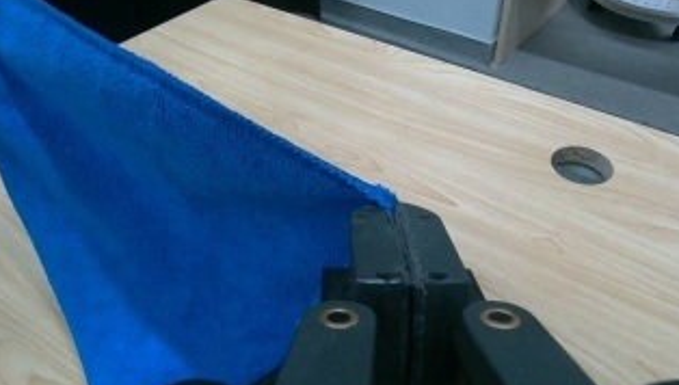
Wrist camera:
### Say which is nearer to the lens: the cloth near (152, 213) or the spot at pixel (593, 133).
It's the cloth near (152, 213).

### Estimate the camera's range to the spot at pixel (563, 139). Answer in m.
0.418 m.

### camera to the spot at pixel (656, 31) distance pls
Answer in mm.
Estimated at 1687 mm.

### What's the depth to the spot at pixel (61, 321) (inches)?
12.5 in from the camera.

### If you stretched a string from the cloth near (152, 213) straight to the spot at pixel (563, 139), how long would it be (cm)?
Straight line: 35.7 cm.

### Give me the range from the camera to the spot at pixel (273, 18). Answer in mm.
Roughly 635 mm from the viewpoint.

